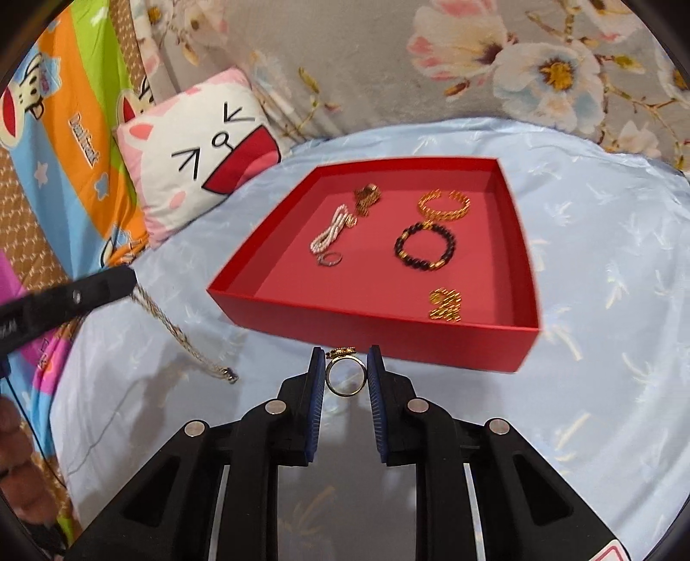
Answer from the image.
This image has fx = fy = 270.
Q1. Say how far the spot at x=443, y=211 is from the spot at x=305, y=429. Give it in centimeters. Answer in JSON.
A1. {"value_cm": 27.5}

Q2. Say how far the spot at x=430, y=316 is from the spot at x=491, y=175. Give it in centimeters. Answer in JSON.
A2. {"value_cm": 20.6}

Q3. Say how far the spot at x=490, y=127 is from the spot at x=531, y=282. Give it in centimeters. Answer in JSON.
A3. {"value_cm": 38.1}

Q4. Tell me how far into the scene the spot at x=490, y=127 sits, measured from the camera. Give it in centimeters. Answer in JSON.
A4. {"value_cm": 35.5}

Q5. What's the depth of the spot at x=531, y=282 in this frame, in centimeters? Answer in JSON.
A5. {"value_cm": 13.5}

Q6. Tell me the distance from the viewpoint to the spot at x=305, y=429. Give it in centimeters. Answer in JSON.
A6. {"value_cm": 7.3}

